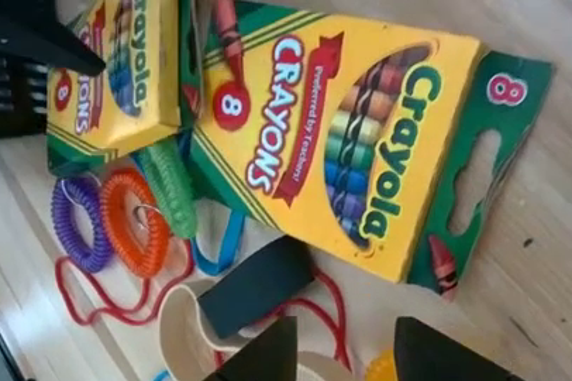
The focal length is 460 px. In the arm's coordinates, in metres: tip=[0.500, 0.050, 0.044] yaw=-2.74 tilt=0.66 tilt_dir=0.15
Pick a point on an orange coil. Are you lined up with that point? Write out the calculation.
Orange coil: pixel (135, 223)
Where the gripper would land, going straight down: (418, 294)
Error right in the picture ≈ -0.148 m
Error up in the picture ≈ 0.010 m
Picture right, in the arm's axes = (cos(yaw), sin(yaw)) = (cos(-2.74), sin(-2.74)) = (-0.920, -0.391)
Picture up, in the arm's axes = (-sin(yaw), cos(yaw)) = (0.391, -0.920)
Move = error right × picture right + error up × picture up = -0.148 × (-0.920, -0.391) + 0.010 × (0.391, -0.920) = (0.140, 0.049) m
Goal = tip + move = (0.500, 0.050) + (0.140, 0.049) = (0.640, 0.099) m
Distance to move = √(0.140² + 0.049²) = 0.148 m
Lined up (within 0.02 m)? 0.148 ≥ 0.02, so no
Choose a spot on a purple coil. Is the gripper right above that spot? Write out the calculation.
Purple coil: pixel (78, 225)
Where the gripper would land, going straight down: (418, 294)
Error right in the picture ≈ -0.208 m
Error up in the picture ≈ 0.004 m
Picture right, in the arm's axes = (cos(yaw), sin(yaw)) = (cos(-2.74), sin(-2.74)) = (-0.920, -0.391)
Picture up, in the arm's axes = (-sin(yaw), cos(yaw)) = (0.391, -0.920)
Move = error right × picture right + error up × picture up = -0.208 × (-0.920, -0.391) + 0.004 × (0.391, -0.920) = (0.193, 0.078) m
Goal = tip + move = (0.500, 0.050) + (0.193, 0.078) = (0.693, 0.128) m
Distance to move = √(0.193² + 0.078²) = 0.208 m
Lined up (within 0.02 m)? 0.208 ≥ 0.02, so no
